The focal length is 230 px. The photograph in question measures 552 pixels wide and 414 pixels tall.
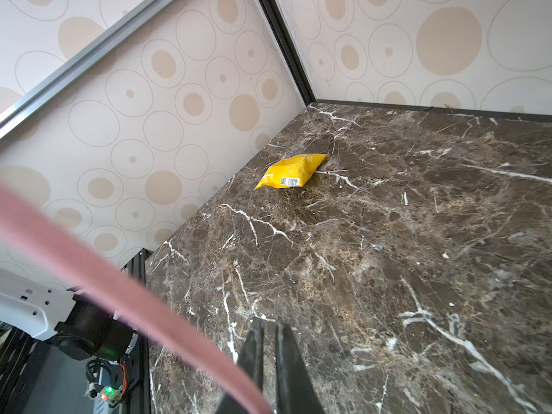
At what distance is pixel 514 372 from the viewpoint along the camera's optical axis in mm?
212

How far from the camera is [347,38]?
0.550 meters

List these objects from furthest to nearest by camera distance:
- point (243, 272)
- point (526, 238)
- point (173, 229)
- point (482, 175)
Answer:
1. point (173, 229)
2. point (243, 272)
3. point (482, 175)
4. point (526, 238)

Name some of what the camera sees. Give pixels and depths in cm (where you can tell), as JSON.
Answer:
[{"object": "yellow snack packet", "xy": [292, 171], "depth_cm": 47.3}, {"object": "thin pink cable", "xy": [82, 258]}]

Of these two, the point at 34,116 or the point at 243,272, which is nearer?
the point at 243,272

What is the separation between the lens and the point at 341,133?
569 millimetres

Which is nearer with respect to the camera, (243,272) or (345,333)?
(345,333)

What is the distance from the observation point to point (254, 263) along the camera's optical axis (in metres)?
0.451

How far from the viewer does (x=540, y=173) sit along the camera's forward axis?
11.75 inches

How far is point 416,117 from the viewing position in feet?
1.549

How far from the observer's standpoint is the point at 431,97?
487 millimetres

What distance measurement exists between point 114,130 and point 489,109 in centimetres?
81.8

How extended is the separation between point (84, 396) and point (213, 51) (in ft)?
2.672

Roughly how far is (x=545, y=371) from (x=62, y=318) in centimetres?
60.7

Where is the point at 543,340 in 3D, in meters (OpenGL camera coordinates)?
(0.239, -0.112, -0.215)

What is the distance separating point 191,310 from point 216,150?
0.459 meters

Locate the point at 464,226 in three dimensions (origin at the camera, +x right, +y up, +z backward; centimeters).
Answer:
(24.1, -2.4, -30.4)

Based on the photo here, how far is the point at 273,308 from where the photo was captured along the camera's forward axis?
14.59 inches
